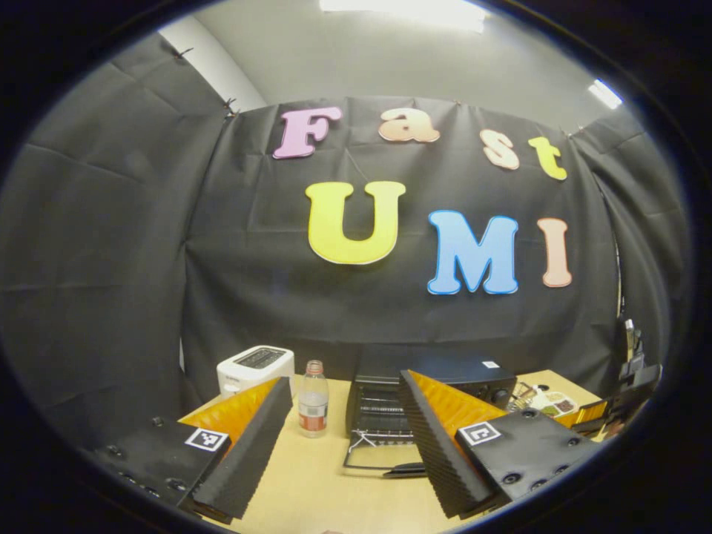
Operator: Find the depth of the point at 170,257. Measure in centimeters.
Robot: I'd say 65.9 centimeters.
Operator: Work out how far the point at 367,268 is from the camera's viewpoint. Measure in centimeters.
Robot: I'd say 75.4 centimeters.
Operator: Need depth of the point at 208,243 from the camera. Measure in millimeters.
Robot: The depth is 789 millimeters.
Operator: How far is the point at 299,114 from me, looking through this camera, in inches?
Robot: That's 37.3 inches.
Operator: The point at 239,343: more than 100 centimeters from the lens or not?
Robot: No
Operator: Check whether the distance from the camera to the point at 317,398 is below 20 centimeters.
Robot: No
